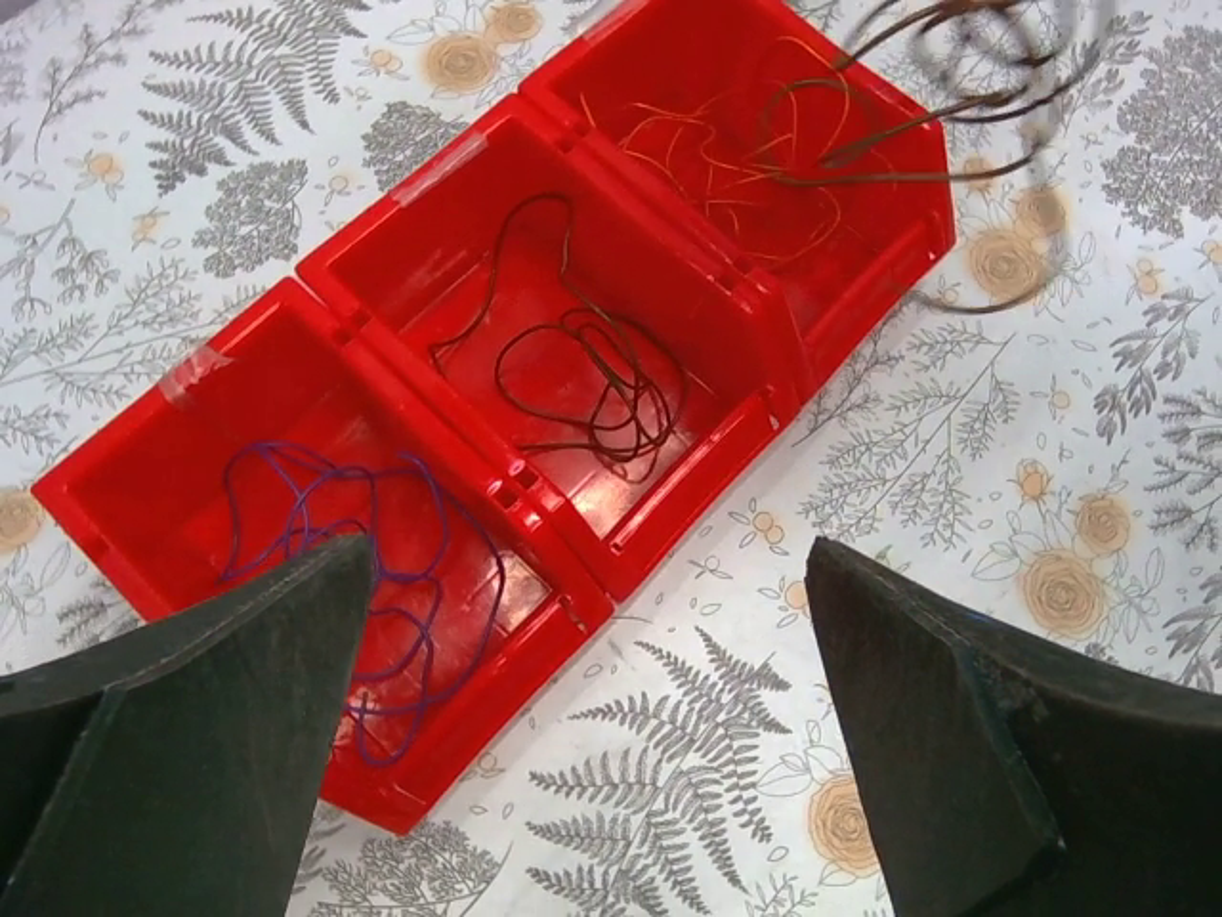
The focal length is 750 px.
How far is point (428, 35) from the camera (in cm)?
41.2
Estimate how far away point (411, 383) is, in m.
0.276
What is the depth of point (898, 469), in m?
0.361
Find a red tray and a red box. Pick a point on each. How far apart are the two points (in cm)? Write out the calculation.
Red tray: at (138, 495), depth ≈ 28.8 cm
Red box: at (405, 272), depth ≈ 32.5 cm
Offset across the image ≈ 13.5 cm
Depth offset = 32.5 - 28.8 = 3.7 cm
Distance = √(offset across the image² + depth offset²) = √(13.5² + 3.7²) = 14.0 cm
